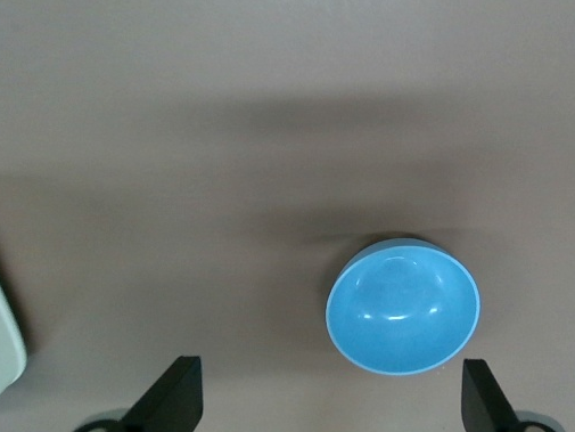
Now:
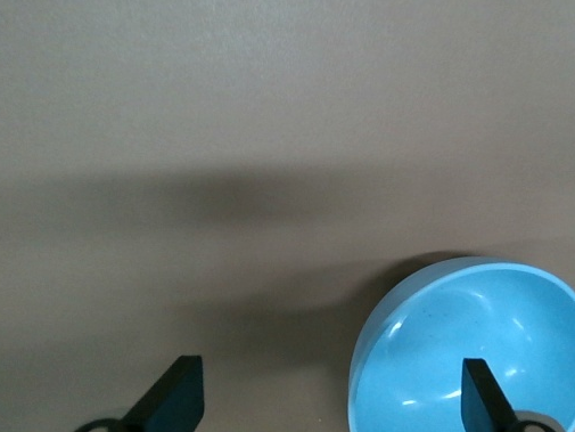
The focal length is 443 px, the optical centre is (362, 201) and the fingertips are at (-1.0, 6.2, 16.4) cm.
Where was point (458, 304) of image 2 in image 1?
[405, 266]
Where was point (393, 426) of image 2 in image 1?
[356, 328]
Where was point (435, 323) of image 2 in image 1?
[387, 274]
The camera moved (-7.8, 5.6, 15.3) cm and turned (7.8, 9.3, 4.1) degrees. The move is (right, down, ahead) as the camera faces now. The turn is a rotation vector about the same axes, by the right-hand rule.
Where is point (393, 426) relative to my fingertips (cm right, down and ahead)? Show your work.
Same point in image 1: (356, 328)
Lens distortion: small
Without the rotation = (356, 328) rotated by (-7.8, -9.3, -4.1) degrees = (293, 402)
Parallax in x = 293 - 393 = -100 px
Pixels from centre = 293 - 362 = -69 px
Depth = (focal length * move right - pixels from centre * move ahead) / parallax = (443 * (-7.8) - (-69) * 15.3) / (-100) = (-3455.4 - (-1055.7)) / (-100) = -2399.7 / (-100) = 24.0 cm
Right of the camera = (x - centre x) * depth / focal length = (393 - 362) * 24.0 / 443 = 1.7 cm
Down from the camera = (y - centre y) * depth / focal length = (426 - 201) * 24.0 / 443 = 12.2 cm
Offset = (right, down, depth) - fingertips = (1.7, 12.2, 24.0) - (-1.0, 6.2, 16.4) = (2.7, 6.0, 7.6) cm
Is that point where the fingertips would close? no
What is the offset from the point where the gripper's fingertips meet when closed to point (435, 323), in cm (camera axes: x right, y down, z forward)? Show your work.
Same point in image 1: (387, 274)
Lens distortion: small
Without the rotation = (387, 274) rotated by (-7.8, -9.3, -4.1) degrees = (322, 339)
Parallax in x = 322 - 435 = -113 px
Pixels from centre = 322 - 362 = -40 px
Depth = (focal length * move right - pixels from centre * move ahead) / parallax = (443 * (-7.8) - (-40) * 15.3) / (-113) = (-3455.4 - (-612)) / (-113) = -2843.4 / (-113) = 25.2 cm
Right of the camera = (x - centre x) * depth / focal length = (435 - 362) * 25.2 / 443 = 4.2 cm
Down from the camera = (y - centre y) * depth / focal length = (323 - 201) * 25.2 / 443 = 6.9 cm
Offset = (right, down, depth) - fingertips = (4.2, 6.9, 25.2) - (-1.0, 6.2, 16.4) = (5.2, 0.7, 8.8) cm
Is that point where the fingertips would close? no
